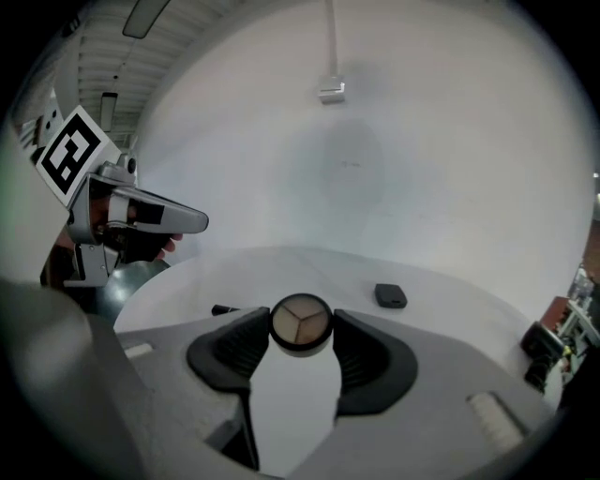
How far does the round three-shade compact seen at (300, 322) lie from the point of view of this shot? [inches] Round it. 4 inches
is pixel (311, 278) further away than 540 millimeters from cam no
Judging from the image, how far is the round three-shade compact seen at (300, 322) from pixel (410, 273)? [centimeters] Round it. 46 centimeters
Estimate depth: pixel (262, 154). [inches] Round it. 21 inches
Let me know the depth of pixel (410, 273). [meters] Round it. 0.39 meters
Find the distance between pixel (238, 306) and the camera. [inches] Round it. 11 inches
